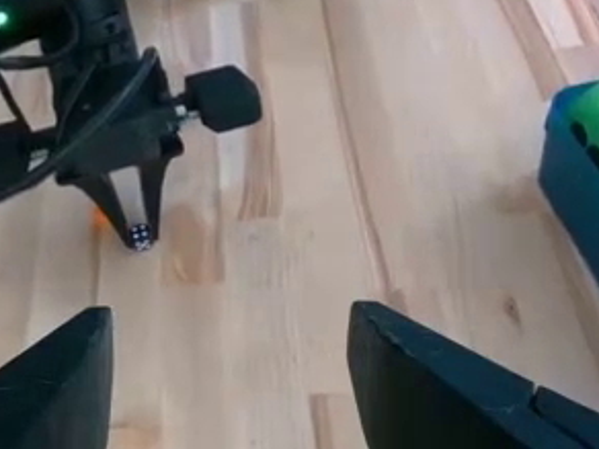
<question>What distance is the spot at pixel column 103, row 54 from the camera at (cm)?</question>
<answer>~36.0 cm</answer>
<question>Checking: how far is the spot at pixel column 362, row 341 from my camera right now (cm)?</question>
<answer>~10.4 cm</answer>
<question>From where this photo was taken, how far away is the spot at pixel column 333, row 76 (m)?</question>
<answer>~0.547 m</answer>
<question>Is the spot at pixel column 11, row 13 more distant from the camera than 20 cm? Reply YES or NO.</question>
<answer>YES</answer>
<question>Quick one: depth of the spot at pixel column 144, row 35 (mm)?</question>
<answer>~583 mm</answer>
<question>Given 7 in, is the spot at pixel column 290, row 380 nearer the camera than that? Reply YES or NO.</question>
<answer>NO</answer>
